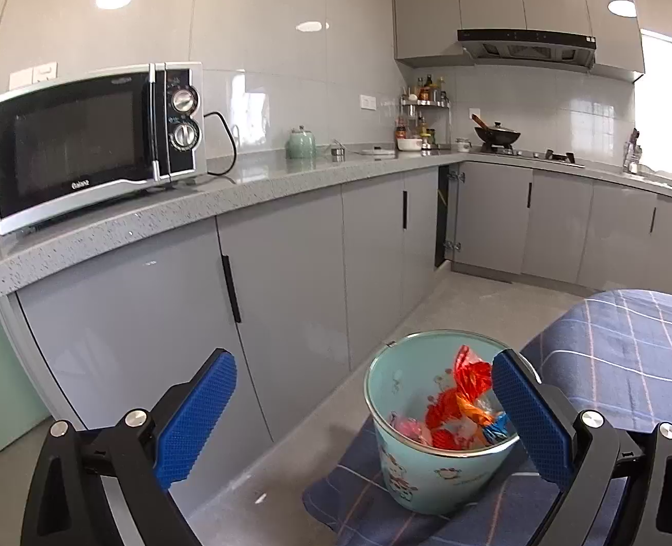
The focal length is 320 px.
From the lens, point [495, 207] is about 1.70 meters away.
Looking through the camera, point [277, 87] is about 1.24 meters away.
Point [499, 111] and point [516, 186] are 0.77 meters apart.
